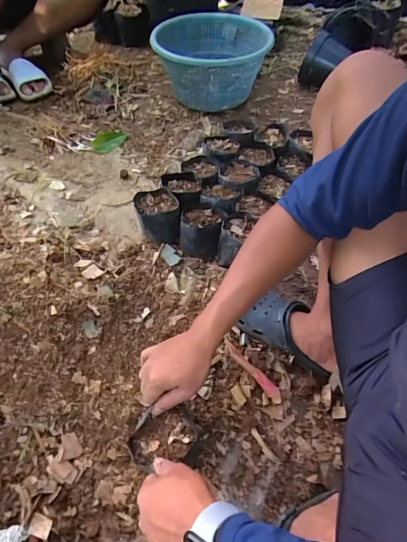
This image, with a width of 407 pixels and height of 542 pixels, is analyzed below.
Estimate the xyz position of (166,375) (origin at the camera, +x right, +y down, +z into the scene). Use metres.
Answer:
(-0.050, 0.145, 0.494)

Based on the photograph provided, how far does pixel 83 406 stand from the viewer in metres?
0.586

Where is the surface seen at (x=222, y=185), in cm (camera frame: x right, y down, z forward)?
(4.8, -21.0, 85.0)

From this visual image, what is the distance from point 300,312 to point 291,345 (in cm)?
6.2

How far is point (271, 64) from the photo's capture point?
1409mm

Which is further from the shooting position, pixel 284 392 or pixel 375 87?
pixel 284 392

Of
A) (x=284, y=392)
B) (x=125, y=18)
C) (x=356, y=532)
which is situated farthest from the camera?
(x=125, y=18)

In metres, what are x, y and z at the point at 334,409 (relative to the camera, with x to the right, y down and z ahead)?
(0.233, 0.246, 0.636)

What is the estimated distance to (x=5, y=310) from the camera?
0.620 meters

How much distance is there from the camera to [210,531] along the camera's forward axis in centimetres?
33.8

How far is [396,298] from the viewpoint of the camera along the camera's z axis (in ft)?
1.474

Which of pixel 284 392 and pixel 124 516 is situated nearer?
pixel 124 516

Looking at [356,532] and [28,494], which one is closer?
[356,532]

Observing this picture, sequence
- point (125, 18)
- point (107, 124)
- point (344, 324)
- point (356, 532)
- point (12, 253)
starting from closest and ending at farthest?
1. point (356, 532)
2. point (344, 324)
3. point (12, 253)
4. point (107, 124)
5. point (125, 18)

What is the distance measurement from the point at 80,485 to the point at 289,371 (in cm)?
38.8

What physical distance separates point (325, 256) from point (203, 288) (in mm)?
281

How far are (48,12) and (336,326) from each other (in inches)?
49.79

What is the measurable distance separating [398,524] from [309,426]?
27.7 centimetres

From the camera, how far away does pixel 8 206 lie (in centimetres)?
87.4

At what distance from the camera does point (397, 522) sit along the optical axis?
347 millimetres

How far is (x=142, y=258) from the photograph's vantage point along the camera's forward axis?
2.656ft

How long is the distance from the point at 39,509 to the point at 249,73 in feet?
4.045

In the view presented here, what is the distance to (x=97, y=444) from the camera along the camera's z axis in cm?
57.1
